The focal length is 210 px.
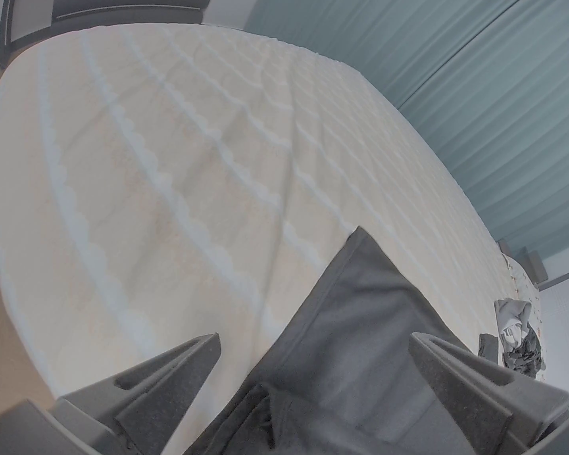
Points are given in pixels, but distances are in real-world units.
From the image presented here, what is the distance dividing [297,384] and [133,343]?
0.117 m

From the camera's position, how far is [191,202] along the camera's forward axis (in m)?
0.174

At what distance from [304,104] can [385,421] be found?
1.640 ft

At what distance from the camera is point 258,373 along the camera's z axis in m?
0.126

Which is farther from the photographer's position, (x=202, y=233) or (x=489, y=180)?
(x=489, y=180)

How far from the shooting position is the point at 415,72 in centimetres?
104.6

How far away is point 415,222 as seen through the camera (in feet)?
1.197

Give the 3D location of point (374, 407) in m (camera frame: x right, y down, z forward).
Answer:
(0.079, 0.169, 0.138)

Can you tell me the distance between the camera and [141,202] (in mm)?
152

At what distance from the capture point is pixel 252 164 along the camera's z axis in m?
0.229

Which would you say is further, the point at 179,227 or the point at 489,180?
the point at 489,180

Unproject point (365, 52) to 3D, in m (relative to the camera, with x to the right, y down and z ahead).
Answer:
(0.554, -1.319, 1.176)

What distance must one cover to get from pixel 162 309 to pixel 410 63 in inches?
70.01

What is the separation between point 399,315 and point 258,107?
351 mm

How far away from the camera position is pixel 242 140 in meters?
0.241

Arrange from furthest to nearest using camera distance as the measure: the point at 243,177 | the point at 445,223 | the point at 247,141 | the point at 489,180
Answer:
the point at 489,180
the point at 445,223
the point at 247,141
the point at 243,177

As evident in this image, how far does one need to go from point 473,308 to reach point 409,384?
1.175 feet

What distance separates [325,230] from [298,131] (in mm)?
173

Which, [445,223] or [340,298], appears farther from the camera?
[445,223]

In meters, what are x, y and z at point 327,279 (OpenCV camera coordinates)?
(0.042, 0.052, 0.195)

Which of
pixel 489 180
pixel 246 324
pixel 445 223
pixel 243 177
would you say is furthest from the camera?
pixel 489 180

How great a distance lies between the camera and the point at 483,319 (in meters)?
0.354

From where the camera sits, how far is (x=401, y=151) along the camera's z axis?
0.554 meters
